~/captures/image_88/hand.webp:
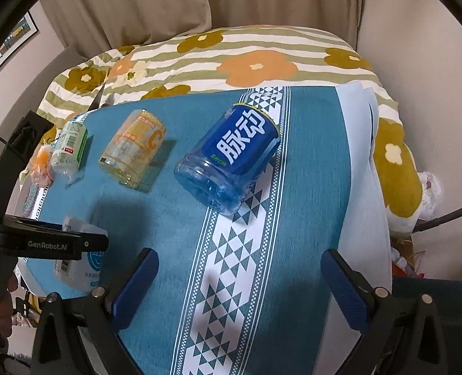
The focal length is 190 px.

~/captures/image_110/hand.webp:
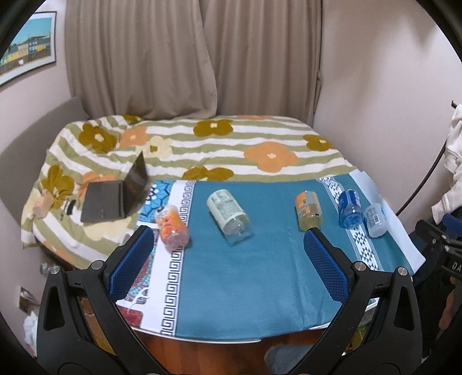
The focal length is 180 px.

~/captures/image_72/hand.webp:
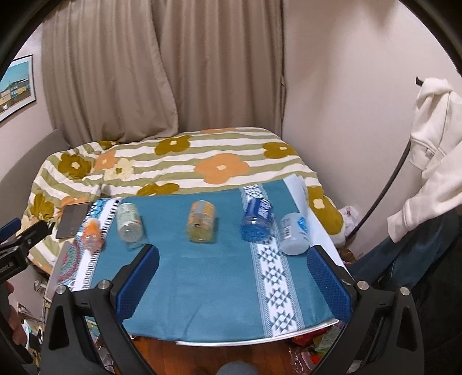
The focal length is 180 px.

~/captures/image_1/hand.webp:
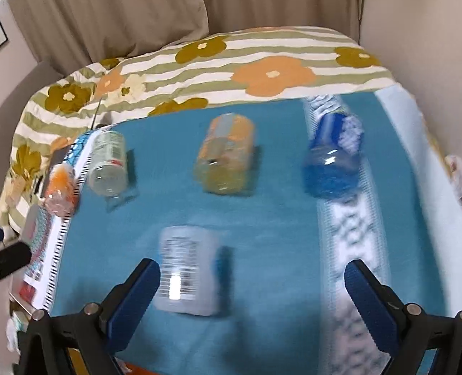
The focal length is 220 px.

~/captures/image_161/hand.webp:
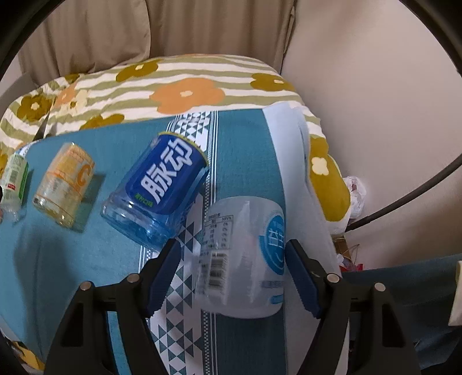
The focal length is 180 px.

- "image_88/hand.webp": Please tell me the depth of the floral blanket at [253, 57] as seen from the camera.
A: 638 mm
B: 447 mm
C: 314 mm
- A: 638 mm
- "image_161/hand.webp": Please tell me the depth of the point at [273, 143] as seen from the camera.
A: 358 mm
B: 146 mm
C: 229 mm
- C: 229 mm
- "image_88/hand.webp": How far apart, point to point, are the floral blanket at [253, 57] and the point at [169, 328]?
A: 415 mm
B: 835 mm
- B: 835 mm
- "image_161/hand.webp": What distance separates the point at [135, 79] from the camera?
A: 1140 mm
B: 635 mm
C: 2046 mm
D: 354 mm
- B: 635 mm
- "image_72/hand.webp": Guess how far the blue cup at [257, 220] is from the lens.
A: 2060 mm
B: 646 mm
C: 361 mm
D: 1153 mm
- C: 361 mm
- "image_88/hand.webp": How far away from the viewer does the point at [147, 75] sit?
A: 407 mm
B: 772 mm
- B: 772 mm
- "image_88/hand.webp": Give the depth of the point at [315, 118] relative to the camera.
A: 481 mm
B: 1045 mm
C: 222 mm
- C: 222 mm
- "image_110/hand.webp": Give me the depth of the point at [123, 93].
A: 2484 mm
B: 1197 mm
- B: 1197 mm
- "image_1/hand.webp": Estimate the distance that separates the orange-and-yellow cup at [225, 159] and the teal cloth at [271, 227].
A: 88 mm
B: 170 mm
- A: 88 mm
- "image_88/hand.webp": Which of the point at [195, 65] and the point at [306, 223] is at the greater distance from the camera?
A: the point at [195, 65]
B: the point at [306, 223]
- A: the point at [195, 65]
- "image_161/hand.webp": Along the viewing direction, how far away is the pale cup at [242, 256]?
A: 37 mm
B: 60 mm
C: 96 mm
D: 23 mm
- C: 96 mm
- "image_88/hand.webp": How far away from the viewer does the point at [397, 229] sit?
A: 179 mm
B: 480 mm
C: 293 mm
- C: 293 mm
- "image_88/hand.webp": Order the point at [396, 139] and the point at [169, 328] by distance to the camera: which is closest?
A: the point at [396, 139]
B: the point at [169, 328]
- B: the point at [169, 328]
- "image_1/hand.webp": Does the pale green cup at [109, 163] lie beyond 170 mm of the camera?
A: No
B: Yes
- B: Yes
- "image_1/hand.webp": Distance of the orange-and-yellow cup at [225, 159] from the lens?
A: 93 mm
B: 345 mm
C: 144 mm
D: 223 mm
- D: 223 mm
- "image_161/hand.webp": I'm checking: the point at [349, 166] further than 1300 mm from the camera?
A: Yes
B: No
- B: No
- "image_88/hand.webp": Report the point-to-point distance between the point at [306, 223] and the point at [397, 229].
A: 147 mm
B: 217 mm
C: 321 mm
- C: 321 mm
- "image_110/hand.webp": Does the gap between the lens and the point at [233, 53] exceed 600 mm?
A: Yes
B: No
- A: Yes
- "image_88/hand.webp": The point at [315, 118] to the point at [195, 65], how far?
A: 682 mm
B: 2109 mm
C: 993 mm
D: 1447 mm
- A: 682 mm
